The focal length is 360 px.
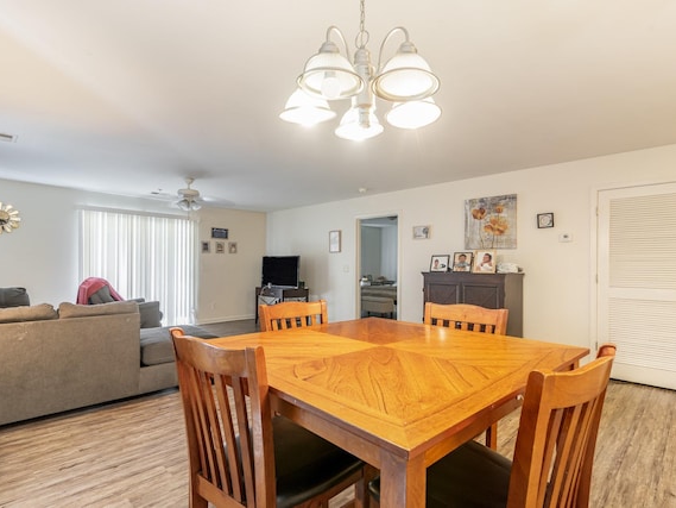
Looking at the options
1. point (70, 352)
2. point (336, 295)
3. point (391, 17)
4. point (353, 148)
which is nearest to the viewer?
point (391, 17)

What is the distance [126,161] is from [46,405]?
2440 mm

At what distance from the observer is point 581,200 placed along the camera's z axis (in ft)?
11.9

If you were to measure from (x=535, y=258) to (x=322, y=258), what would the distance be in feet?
11.8

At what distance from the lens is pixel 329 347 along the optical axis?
1479 millimetres

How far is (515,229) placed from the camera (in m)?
4.09

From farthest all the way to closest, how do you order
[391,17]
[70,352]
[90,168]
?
1. [90,168]
2. [70,352]
3. [391,17]

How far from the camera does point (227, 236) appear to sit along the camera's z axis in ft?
23.3

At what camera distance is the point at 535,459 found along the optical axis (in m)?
0.75

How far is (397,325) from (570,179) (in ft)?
9.73

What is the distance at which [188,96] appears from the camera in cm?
239

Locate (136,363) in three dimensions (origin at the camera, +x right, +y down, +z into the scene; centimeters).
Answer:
(-168, 91, 302)

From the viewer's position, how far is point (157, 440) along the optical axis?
93.8 inches

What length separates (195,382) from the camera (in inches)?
43.8

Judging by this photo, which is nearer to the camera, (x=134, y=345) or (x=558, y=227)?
(x=134, y=345)

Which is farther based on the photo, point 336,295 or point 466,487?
point 336,295

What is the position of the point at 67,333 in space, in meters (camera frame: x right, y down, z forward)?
(-2.00, 0.59, 2.71)

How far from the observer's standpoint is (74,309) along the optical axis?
2762 millimetres

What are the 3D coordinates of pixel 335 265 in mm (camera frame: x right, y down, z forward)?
(-34, 210, 6286)

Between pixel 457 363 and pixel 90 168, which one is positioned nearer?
pixel 457 363

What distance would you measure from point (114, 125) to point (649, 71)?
3.66 metres

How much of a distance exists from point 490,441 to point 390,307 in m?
4.33

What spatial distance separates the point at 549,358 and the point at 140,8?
221 cm
